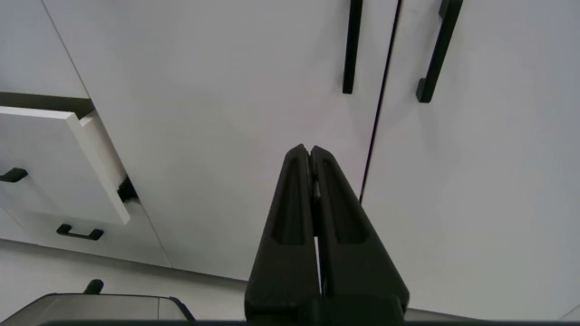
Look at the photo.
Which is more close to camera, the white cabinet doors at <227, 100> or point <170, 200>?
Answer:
The white cabinet doors at <227, 100>
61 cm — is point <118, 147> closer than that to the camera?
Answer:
Yes
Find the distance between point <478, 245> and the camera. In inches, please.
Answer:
16.3 in
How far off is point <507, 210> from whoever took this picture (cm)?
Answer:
36.5 cm
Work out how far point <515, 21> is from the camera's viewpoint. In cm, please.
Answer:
24.0 cm
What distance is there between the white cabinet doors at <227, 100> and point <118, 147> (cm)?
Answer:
20.9 cm
